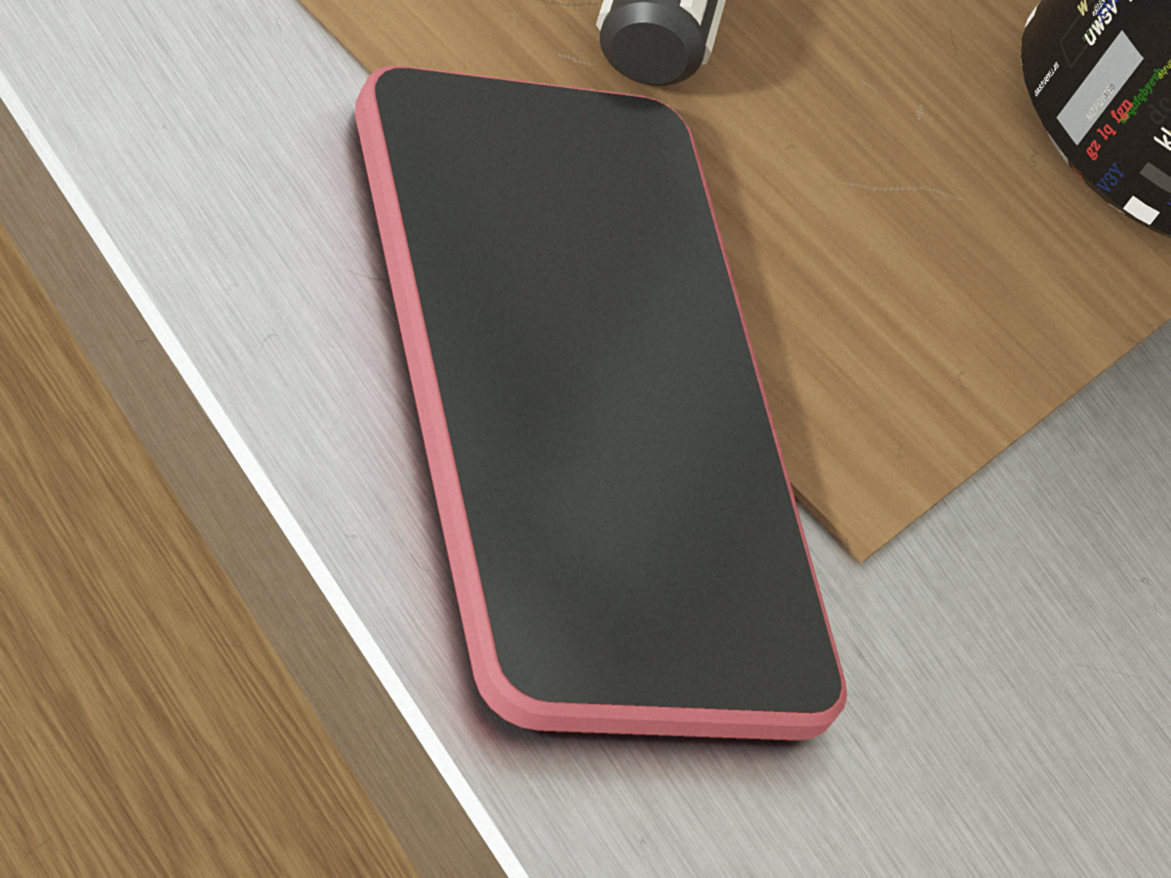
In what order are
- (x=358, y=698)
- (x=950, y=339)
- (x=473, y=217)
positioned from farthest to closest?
(x=950, y=339), (x=473, y=217), (x=358, y=698)

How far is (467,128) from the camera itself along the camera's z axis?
72.7 centimetres

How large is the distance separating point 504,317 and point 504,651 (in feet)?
0.264

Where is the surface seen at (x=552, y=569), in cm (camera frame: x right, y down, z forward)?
(-0.6, 2.5, 66.5)

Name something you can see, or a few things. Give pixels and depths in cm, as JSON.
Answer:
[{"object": "phone", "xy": [593, 414], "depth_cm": 69.3}]

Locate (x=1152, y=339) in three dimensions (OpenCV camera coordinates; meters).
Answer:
(0.127, -0.022, 0.789)

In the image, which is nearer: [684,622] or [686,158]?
[684,622]

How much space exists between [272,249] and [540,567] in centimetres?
8.9

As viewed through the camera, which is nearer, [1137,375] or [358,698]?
[358,698]

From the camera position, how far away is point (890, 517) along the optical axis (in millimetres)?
720

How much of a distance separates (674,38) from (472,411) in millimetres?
115

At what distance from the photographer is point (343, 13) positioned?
74.4 cm

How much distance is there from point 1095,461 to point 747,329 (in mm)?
87

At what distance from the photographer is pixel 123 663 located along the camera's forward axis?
5.787 ft

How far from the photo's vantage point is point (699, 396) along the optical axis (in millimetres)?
707

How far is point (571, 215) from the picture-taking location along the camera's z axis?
724mm

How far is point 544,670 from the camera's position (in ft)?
2.132

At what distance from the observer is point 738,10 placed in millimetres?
796
